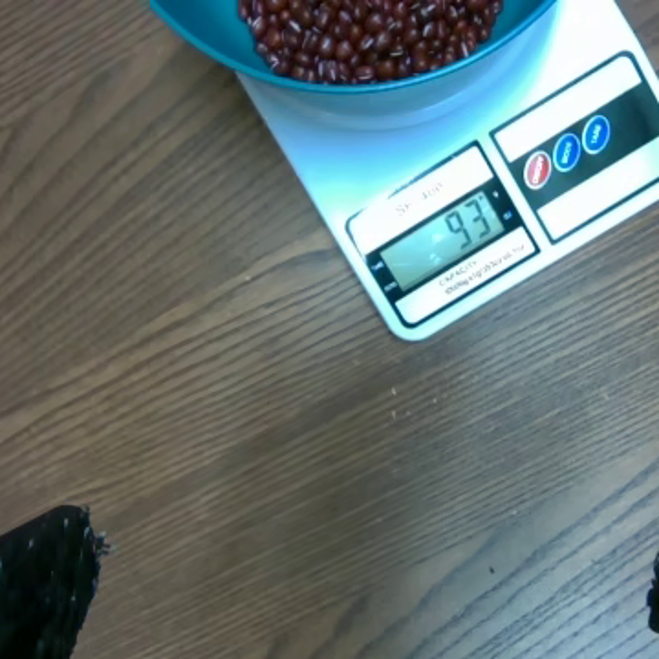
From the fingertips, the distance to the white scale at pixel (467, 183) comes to 19 cm.
